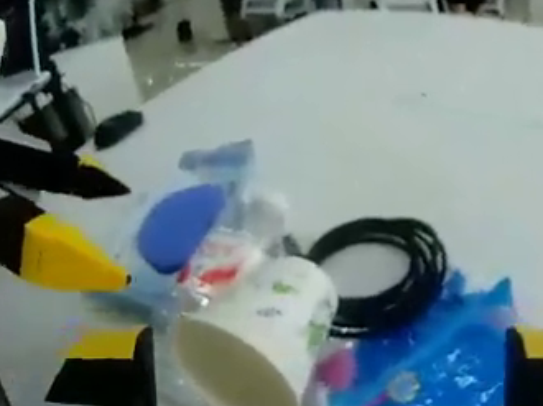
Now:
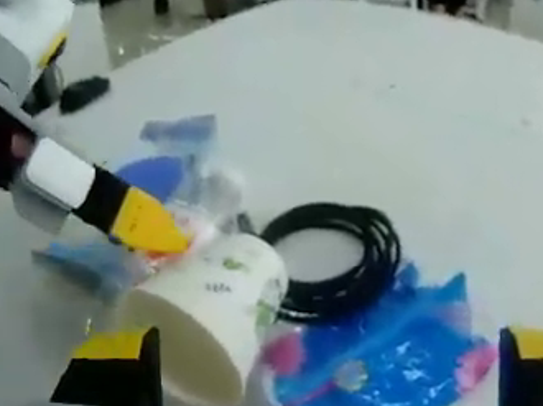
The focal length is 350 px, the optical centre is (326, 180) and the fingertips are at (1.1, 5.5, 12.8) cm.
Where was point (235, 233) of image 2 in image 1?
[282, 256]
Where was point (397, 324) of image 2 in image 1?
[446, 333]
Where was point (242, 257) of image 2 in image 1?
[291, 280]
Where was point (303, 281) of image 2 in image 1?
[352, 297]
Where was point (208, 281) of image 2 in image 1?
[258, 307]
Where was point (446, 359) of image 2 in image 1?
[496, 363]
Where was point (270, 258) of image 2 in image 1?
[318, 279]
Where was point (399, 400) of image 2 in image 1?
out of view
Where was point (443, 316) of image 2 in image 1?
[491, 321]
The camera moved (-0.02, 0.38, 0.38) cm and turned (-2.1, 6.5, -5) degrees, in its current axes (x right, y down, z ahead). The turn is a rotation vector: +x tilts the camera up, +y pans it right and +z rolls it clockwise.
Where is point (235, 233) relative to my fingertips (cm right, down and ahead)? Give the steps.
Same point in image 1: (282, 256)
Lens distortion: small
With the camera's turn undone = (282, 256) rotated by (2.1, -6.5, 5) degrees = (235, 238)
Disparity in y = 238 - 233 = 5 px, too small to triangulate
Estimated depth: about 25.1 cm
Right of the camera: about -6.7 cm
Down from the camera: about 3.9 cm
Offset = (right, down, depth) - fingertips = (-6.7, 3.9, 25.1) - (1.1, 5.5, 12.8) = (-7.8, -1.6, 12.3) cm
Would closing now pinch that exact spot? no
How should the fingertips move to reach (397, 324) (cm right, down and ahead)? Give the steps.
Same point in image 1: (446, 333)
Lens distortion: too large to triangulate
Estimated depth: about 17.7 cm
Right of the camera: about 3.9 cm
Down from the camera: about 7.9 cm
Offset = (right, down, depth) - fingertips = (3.9, 7.9, 17.7) - (1.1, 5.5, 12.8) = (2.8, 2.4, 4.9) cm
Would closing now pinch that exact spot? no
